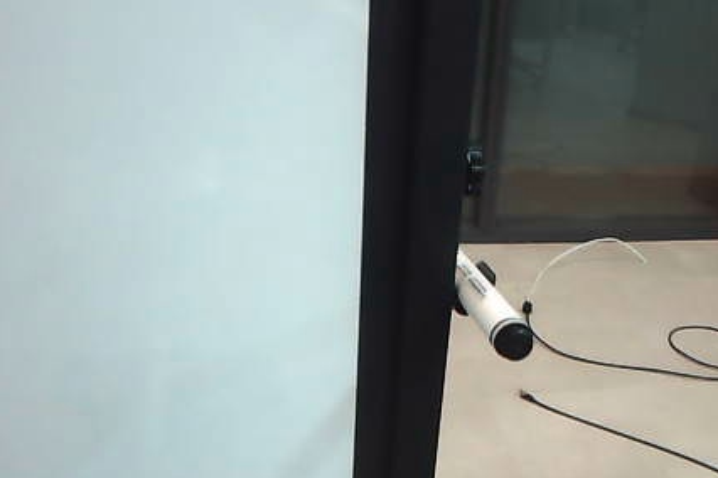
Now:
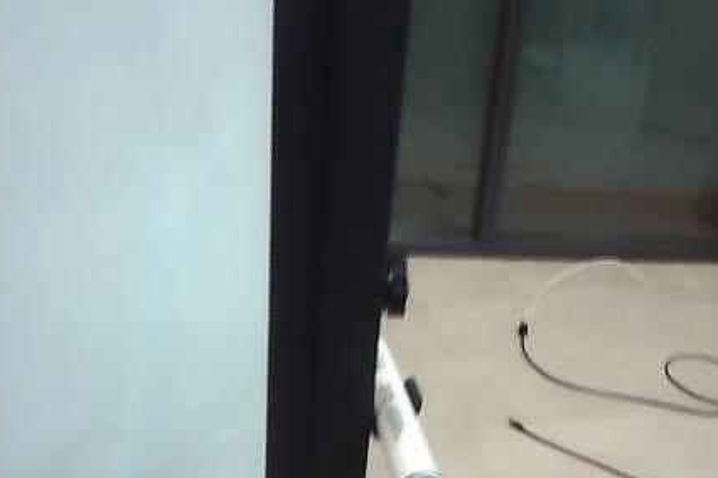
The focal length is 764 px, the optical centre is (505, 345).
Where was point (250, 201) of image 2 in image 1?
[354, 82]
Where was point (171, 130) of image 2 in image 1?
[291, 16]
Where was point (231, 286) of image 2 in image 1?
[336, 164]
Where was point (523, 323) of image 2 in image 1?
[527, 302]
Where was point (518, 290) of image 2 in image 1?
[519, 271]
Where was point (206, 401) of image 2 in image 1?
[312, 273]
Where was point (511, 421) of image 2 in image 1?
[522, 394]
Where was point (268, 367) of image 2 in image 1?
[366, 241]
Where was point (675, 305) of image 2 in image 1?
[674, 279]
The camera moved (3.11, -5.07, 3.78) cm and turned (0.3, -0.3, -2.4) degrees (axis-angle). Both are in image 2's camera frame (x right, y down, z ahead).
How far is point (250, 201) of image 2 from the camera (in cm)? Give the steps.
Match in image 1: (354, 82)
Lens distortion: small
Without the rotation = (354, 82) rotated by (-0.3, 0.3, 2.4) degrees = (369, 81)
Parallax in y = 81 - 201 = -120 px
Pixels from centre = 81 - 345 = -264 px
Depth = (focal length * move down - pixels from centre * move ahead) / parallax = (764 * (-5.07) - (-264) * 3.78) / (-120) = (-3873.48 - (-997.92)) / (-120) = -2875.56 / (-120) = 24.0 cm
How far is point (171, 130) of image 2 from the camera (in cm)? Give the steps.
Match in image 1: (291, 16)
Lens distortion: small
Without the rotation = (291, 16) rotated by (-0.3, 0.3, 2.4) degrees = (310, 13)
Parallax in x = 310 - 171 = 139 px
Pixels from centre = 310 - 505 = -195 px
Depth = (focal length * move right - pixels from centre * move ahead) / parallax = (764 * 3.11 - (-195) * 3.78) / 139 = (2376.04 - (-737.1)) / 139 = 3113.14 / 139 = 22.4 cm
